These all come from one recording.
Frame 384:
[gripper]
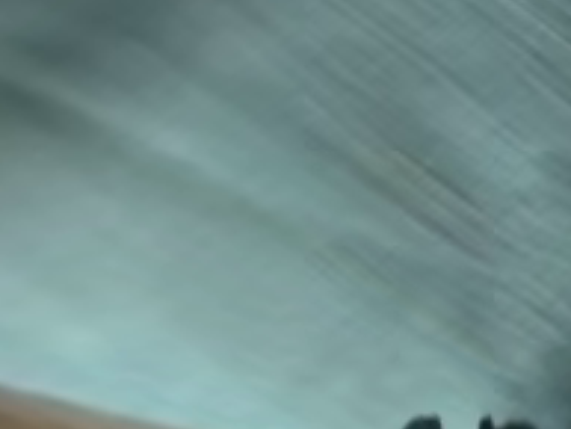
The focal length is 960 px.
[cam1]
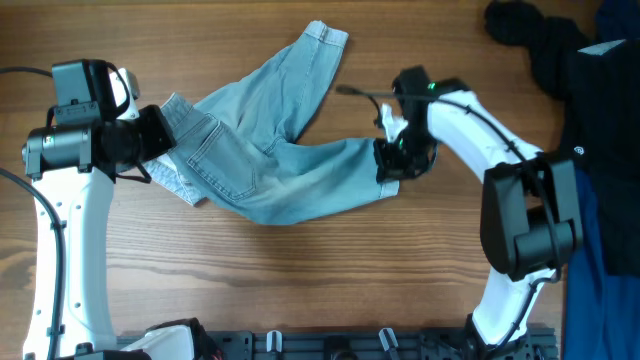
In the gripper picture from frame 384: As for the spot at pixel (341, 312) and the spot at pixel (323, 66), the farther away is the spot at pixel (341, 312).
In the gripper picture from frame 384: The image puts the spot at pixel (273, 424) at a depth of 18.4 cm.
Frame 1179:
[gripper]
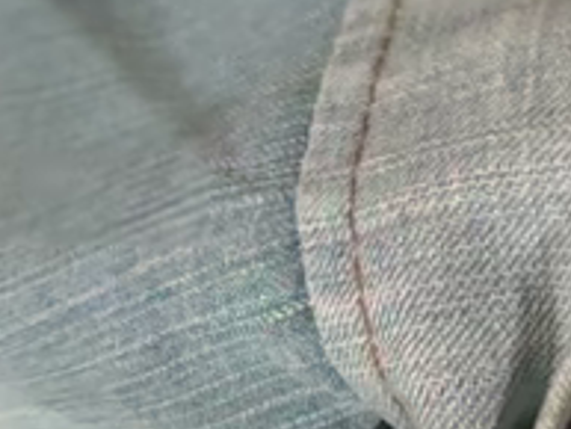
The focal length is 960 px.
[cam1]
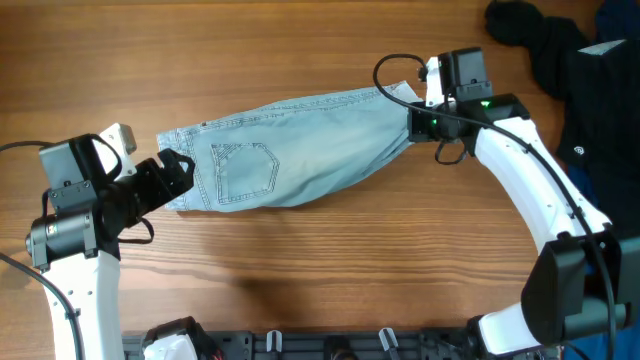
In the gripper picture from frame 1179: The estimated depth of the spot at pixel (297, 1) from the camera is 22.1 cm.
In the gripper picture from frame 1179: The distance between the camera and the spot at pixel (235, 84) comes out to 22.6 cm.
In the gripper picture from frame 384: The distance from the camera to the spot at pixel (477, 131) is 12.0 cm.
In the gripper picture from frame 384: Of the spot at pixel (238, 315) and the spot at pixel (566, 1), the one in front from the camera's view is the spot at pixel (566, 1).
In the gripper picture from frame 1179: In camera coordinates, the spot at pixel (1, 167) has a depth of 25.0 cm.
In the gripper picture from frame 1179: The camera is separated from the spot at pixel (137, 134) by 23.5 cm.
